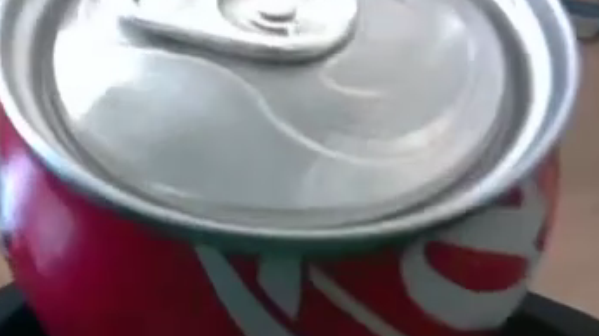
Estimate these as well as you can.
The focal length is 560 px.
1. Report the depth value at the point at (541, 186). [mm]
approximately 66 millimetres
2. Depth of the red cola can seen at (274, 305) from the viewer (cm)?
approximately 5.6 centimetres
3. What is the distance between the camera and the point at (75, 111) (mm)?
approximately 58 millimetres
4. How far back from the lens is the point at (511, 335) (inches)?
approximately 3.6 inches
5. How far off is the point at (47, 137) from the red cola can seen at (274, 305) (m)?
approximately 0.029 metres
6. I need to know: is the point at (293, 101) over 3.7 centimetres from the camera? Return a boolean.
true
